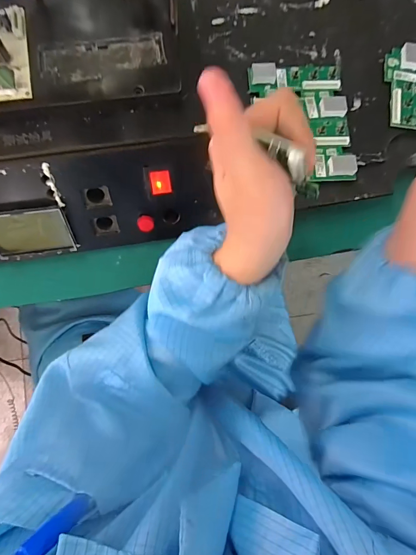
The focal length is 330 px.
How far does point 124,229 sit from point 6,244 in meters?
0.109

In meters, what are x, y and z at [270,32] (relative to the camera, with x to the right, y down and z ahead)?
(0.072, -0.278, 0.389)

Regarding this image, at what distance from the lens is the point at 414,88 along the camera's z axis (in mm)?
373

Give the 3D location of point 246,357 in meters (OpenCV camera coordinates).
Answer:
(0.059, 0.126, 0.505)

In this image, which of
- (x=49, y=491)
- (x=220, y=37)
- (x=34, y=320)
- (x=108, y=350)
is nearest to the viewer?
(x=49, y=491)

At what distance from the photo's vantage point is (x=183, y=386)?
0.268 meters

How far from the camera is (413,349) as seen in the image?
0.757ft

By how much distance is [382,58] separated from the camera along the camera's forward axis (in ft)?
1.264

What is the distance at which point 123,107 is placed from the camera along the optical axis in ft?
0.919

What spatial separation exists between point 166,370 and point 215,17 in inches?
15.56

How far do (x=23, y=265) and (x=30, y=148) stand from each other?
0.388 feet

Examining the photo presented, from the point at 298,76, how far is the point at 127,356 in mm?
347

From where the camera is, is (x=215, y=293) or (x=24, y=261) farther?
(x=24, y=261)

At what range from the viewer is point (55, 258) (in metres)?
0.334

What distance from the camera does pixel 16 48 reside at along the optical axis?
10.97 inches

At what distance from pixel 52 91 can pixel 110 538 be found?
32.4cm

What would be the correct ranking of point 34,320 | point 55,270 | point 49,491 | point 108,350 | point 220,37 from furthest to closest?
point 34,320
point 220,37
point 55,270
point 108,350
point 49,491

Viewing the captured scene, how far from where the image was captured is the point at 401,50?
15.12 inches

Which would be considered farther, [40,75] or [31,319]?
[31,319]

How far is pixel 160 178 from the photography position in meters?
0.298

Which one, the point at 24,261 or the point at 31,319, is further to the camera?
the point at 31,319

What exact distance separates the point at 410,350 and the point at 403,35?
0.381m

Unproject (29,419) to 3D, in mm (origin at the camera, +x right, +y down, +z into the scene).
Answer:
(-148, 119, 267)
